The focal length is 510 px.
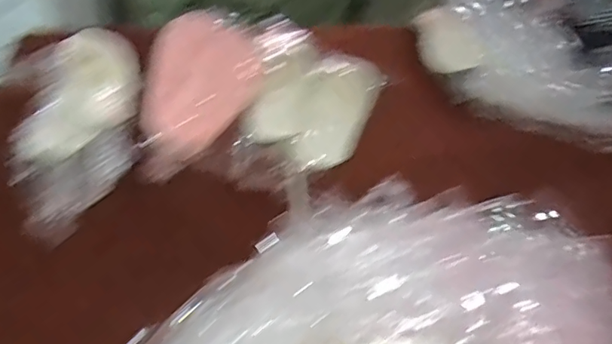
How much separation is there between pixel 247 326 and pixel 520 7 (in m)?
0.77

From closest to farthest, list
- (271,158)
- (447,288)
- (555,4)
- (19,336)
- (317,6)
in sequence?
(447,288) < (19,336) < (271,158) < (555,4) < (317,6)

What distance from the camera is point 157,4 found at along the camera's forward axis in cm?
181.9

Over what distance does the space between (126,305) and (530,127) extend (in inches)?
26.11

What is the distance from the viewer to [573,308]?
552 mm

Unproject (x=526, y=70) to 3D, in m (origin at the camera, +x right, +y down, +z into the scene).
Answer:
(0.358, -0.165, 0.835)

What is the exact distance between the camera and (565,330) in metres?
0.53

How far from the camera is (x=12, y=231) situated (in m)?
0.66

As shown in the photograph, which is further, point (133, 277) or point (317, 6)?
point (317, 6)

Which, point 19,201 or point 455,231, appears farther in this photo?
point 19,201

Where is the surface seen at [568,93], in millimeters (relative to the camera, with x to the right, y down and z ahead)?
(422, -127, 826)

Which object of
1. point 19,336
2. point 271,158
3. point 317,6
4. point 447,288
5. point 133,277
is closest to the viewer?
point 447,288

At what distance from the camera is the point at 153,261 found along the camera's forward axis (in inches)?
27.95

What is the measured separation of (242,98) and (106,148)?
0.739ft

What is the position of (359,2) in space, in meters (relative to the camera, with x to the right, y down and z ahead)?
(0.211, -0.662, 2.012)

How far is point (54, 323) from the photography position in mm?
648

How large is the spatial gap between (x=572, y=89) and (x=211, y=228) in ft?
1.99

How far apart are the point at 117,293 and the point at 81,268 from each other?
0.192ft

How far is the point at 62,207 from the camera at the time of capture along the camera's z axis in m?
0.65

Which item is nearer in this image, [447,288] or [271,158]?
[447,288]

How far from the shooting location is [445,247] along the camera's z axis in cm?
56.9

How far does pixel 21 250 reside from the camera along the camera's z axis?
65.6 cm

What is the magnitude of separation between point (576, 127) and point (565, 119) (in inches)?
1.50
